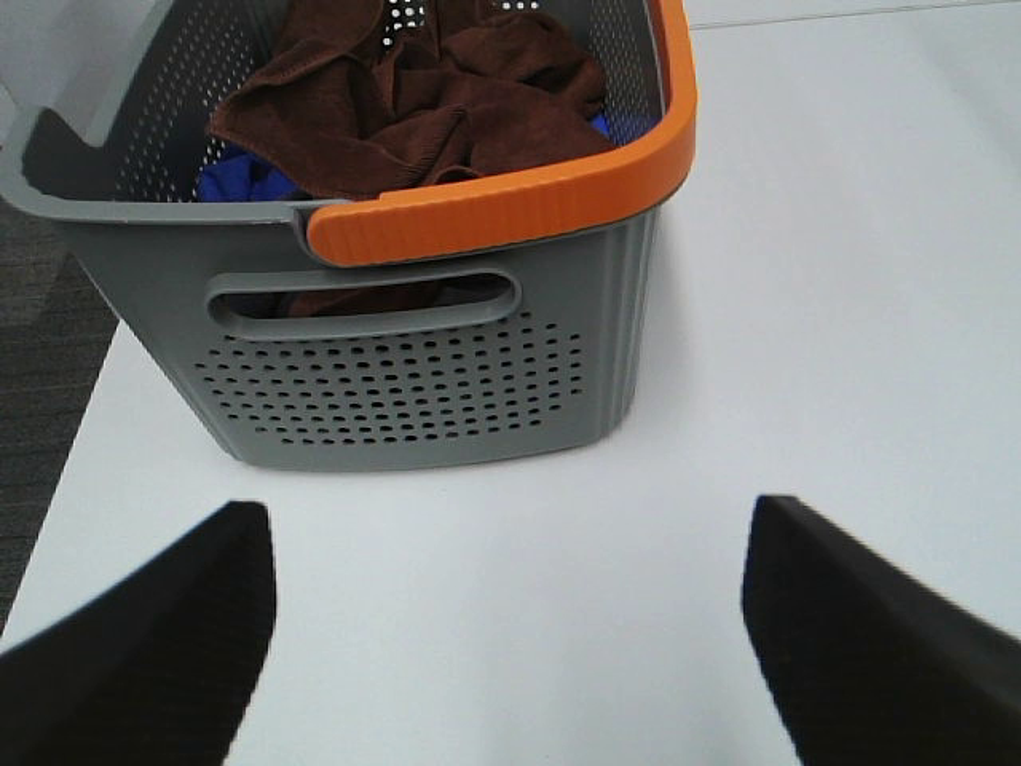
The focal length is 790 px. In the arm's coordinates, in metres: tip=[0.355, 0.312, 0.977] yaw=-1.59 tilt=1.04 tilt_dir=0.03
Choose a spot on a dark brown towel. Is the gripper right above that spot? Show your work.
Dark brown towel: pixel (484, 91)
Spot straight below the gripper: below the image
Gap right in the image ≈ -0.025 m
Gap up in the image ≈ 0.369 m
Image right, in the arm's axes = (cos(yaw), sin(yaw)) = (cos(-1.59), sin(-1.59)) = (-0.019, -1.000)
Image up, in the arm's axes = (-sin(yaw), cos(yaw)) = (1.000, -0.019)
Move = gap right · image right + gap up · image up = -0.025 · (-0.019, -1.000) + 0.369 · (1.000, -0.019) = (0.369, 0.018) m
Target = tip + move = (0.355, 0.312) + (0.369, 0.018) = (0.724, 0.330) m
Distance to move = √(0.369² + 0.018²) = 0.369 m
Lined up (within 0.02 m)? 0.369 ≥ 0.02, so no
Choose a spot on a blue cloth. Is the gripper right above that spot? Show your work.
Blue cloth: pixel (243, 176)
Spot straight below the gripper: below the image
Gap right in the image ≈ -0.165 m
Gap up in the image ≈ 0.314 m
Image right, in the arm's axes = (cos(yaw), sin(yaw)) = (cos(-1.59), sin(-1.59)) = (-0.019, -1.000)
Image up, in the arm's axes = (-sin(yaw), cos(yaw)) = (1.000, -0.019)
Move = gap right · image right + gap up · image up = -0.165 · (-0.019, -1.000) + 0.314 · (1.000, -0.019) = (0.317, 0.159) m
Target = tip + move = (0.355, 0.312) + (0.317, 0.159) = (0.672, 0.471) m
Distance to move = √(0.317² + 0.159²) = 0.355 m
Lined up (within 0.02 m)? 0.355 ≥ 0.02, so no
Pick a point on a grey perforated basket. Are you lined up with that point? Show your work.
Grey perforated basket: pixel (522, 371)
Spot straight below the gripper: below the image
Gap right in the image ≈ -0.004 m
Gap up in the image ≈ 0.161 m
Image right, in the arm's axes = (cos(yaw), sin(yaw)) = (cos(-1.59), sin(-1.59)) = (-0.019, -1.000)
Image up, in the arm's axes = (-sin(yaw), cos(yaw)) = (1.000, -0.019)
Move = gap right · image right + gap up · image up = -0.004 · (-0.019, -1.000) + 0.161 · (1.000, -0.019) = (0.161, 0.001) m
Target = tip + move = (0.355, 0.312) + (0.161, 0.001) = (0.516, 0.313) m
Distance to move = √(0.161² + 0.001²) = 0.161 m
Lined up (within 0.02 m)? 0.161 ≥ 0.02, so no
